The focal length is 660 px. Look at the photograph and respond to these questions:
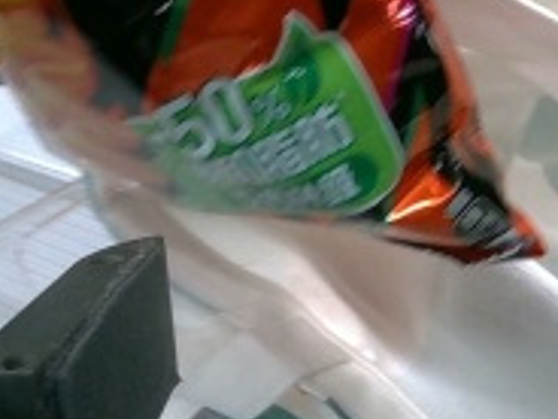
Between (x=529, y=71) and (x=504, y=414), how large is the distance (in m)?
0.104

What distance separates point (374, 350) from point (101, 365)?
0.155 metres

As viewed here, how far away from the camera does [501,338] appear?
0.189 m

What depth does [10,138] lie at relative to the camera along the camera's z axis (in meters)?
0.550

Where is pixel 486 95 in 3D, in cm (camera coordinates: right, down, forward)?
(7.5, -4.1, 23.2)

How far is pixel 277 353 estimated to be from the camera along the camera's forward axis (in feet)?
0.668

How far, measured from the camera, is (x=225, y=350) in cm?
20.2

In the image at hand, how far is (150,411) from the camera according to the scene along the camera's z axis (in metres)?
0.096

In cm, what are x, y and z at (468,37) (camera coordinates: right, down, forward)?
(5.8, -5.3, 19.9)

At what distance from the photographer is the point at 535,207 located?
0.280 m

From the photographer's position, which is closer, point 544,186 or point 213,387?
point 213,387

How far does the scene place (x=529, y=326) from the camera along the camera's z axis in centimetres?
17.9

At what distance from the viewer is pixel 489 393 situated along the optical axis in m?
0.195

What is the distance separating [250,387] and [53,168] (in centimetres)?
33.7

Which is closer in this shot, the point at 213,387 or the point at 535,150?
the point at 213,387

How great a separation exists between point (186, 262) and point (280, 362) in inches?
2.36

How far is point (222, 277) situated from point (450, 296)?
8.0cm

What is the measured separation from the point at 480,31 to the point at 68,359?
16.2 cm

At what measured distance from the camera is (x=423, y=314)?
0.219 m

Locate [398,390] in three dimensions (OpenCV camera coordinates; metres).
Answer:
(0.039, 0.058, 0.206)
